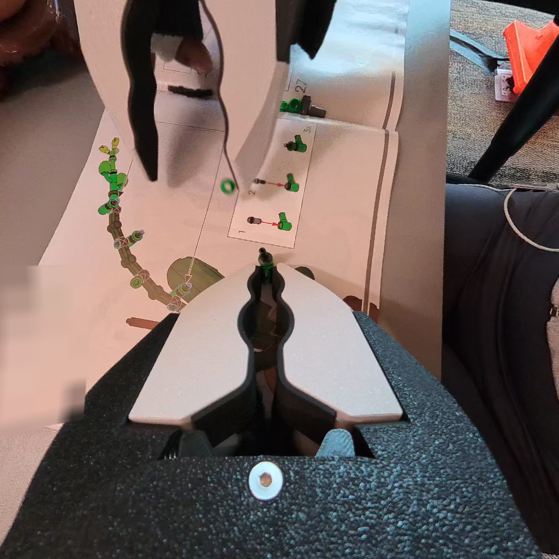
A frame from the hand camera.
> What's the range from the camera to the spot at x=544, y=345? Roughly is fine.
Around 0.21 m.
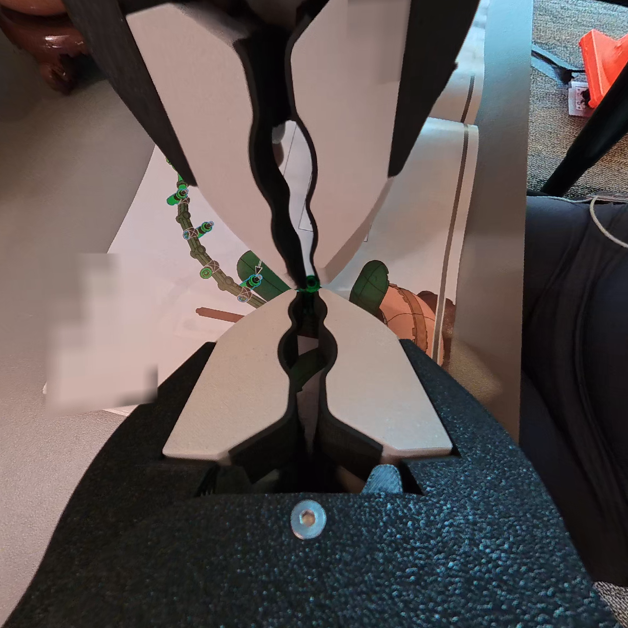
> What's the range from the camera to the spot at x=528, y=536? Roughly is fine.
Around 0.05 m.
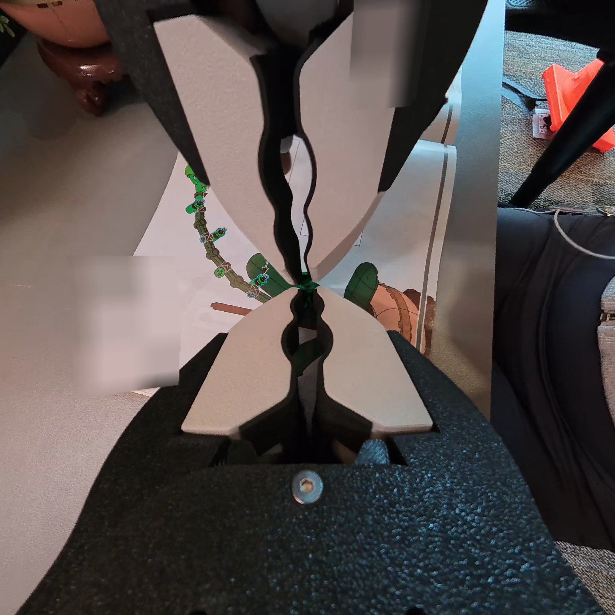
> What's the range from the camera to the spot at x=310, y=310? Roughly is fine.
Around 0.14 m.
